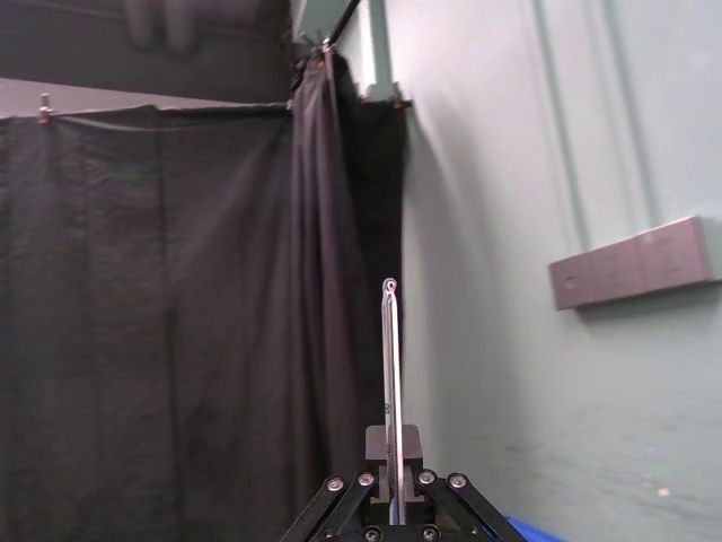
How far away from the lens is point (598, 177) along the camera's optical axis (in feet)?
2.445

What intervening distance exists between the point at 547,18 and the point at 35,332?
1351 mm

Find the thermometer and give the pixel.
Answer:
[389,374]

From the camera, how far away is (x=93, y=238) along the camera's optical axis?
3.801 ft

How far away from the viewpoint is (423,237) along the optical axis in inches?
51.23

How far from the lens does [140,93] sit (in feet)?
8.639

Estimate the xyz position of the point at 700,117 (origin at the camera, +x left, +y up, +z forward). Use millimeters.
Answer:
(-454, 218, 597)

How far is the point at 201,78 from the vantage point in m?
2.767

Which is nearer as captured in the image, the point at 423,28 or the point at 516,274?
the point at 516,274

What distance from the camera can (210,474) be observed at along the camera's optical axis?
43.05 inches

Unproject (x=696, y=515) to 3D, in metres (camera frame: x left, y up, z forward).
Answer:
(-0.458, -0.328, 0.611)

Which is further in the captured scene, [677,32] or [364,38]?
[364,38]

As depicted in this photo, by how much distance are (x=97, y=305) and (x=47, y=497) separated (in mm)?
457

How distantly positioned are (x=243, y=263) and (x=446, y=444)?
740 millimetres

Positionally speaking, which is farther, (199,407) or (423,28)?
(423,28)

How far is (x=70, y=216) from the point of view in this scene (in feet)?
3.816

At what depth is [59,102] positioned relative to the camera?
8.187 feet

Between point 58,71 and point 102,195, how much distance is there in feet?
6.333
